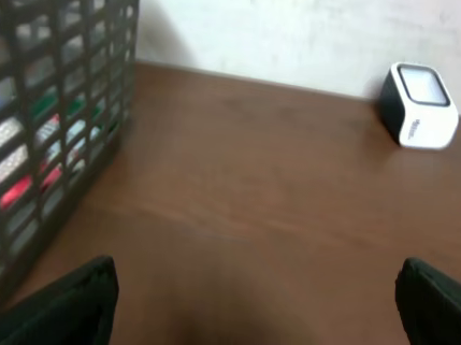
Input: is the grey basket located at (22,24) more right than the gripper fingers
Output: no
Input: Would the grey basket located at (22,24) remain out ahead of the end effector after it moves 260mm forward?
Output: no
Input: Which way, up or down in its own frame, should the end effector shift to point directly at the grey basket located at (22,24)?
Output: up
